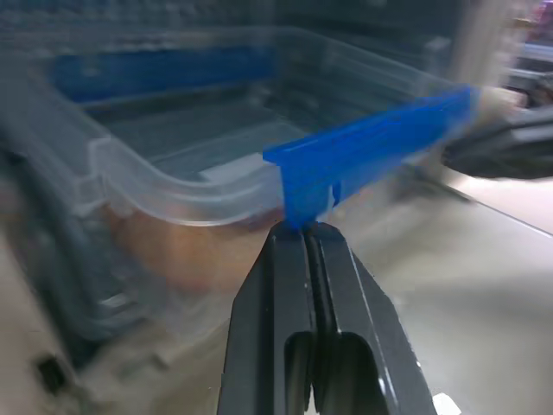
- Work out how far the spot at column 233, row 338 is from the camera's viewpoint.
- 5.9 centimetres
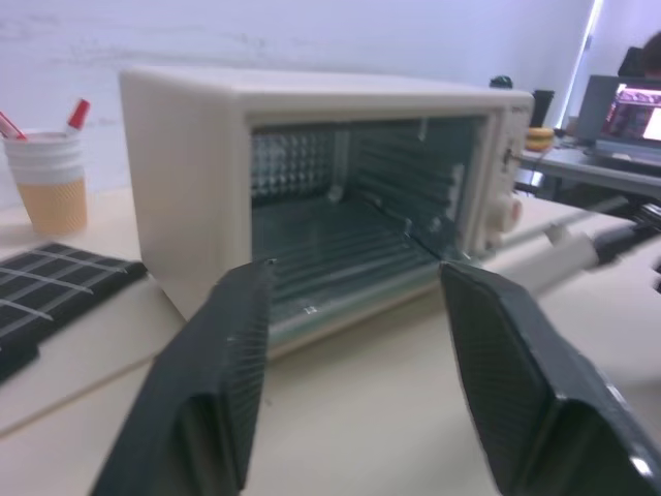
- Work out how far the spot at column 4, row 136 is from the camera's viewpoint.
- 42.6 centimetres
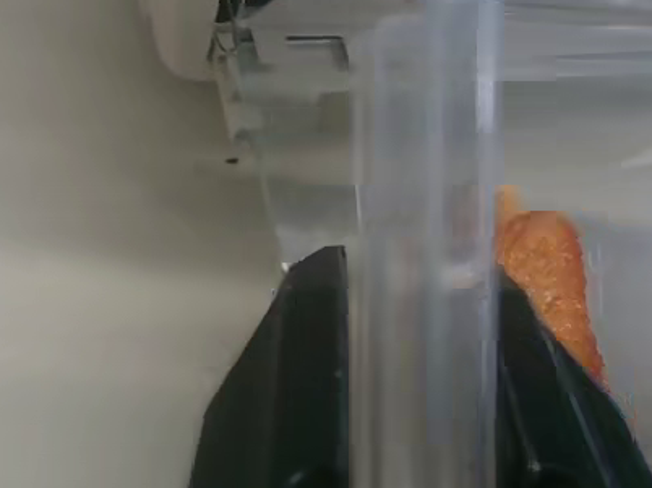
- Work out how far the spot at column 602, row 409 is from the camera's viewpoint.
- 6.7 centimetres
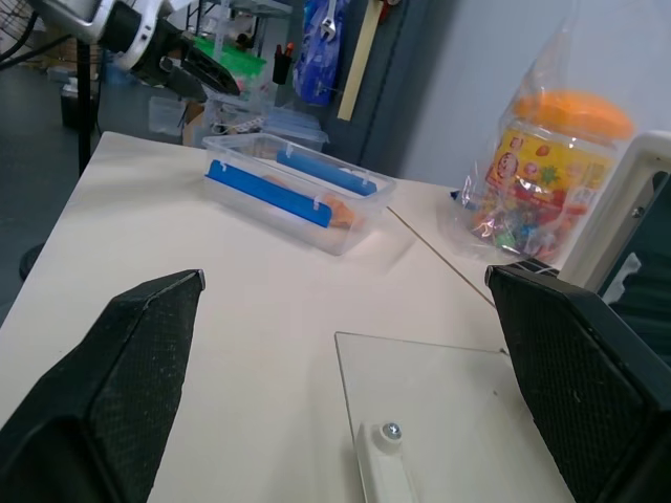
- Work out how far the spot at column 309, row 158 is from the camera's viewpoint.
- 53.3 centimetres
